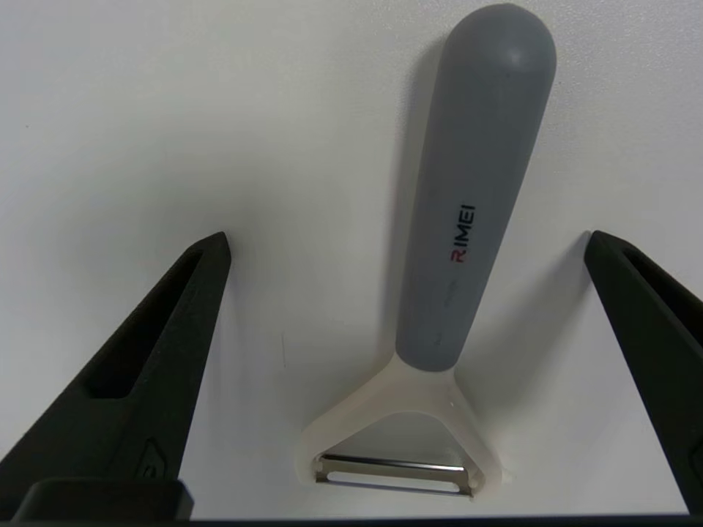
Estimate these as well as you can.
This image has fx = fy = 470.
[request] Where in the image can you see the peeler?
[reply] [466, 219]
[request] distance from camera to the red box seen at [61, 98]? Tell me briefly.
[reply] This photo doesn't show any red box.
